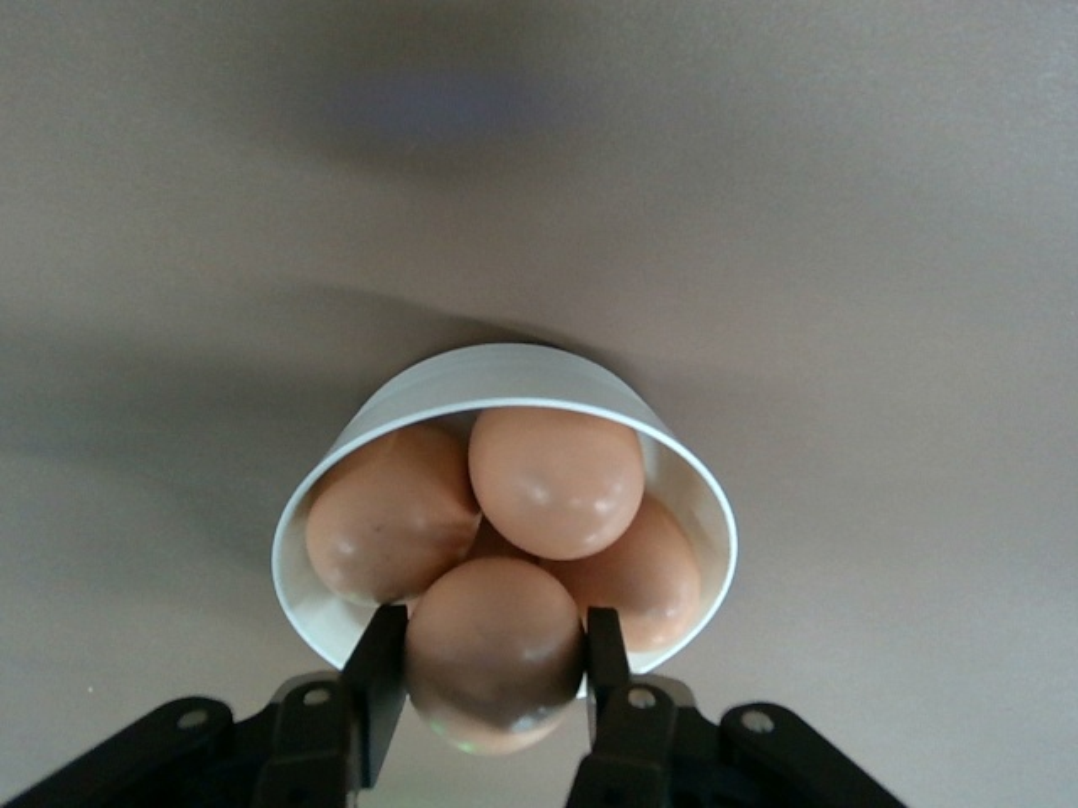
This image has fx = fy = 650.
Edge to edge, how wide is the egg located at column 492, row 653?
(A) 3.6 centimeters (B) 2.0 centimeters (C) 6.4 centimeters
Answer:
(A) 3.6 centimeters
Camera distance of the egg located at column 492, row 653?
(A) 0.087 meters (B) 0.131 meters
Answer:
(B) 0.131 meters
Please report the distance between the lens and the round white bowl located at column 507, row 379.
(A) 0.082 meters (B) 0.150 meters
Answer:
(B) 0.150 meters
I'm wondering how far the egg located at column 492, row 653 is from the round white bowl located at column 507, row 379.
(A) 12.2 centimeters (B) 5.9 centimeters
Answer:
(B) 5.9 centimeters
